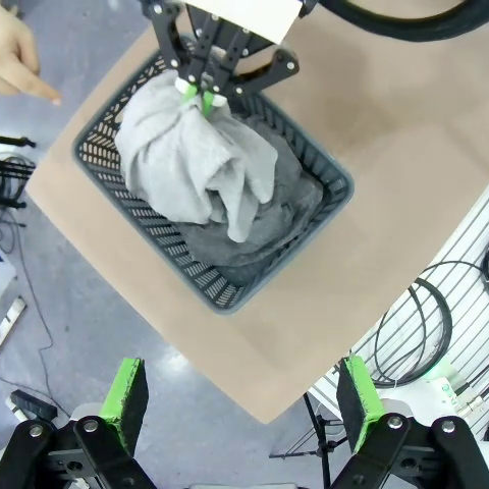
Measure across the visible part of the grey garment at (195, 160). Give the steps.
Physical size ≈ 16.4 cm
Endpoints: (122, 113), (261, 203)
Size in pixels = √((261 - 122)² + (203 - 113)²) = 166 px
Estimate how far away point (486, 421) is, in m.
0.608
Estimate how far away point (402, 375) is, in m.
0.637
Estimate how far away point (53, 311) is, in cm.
158.2
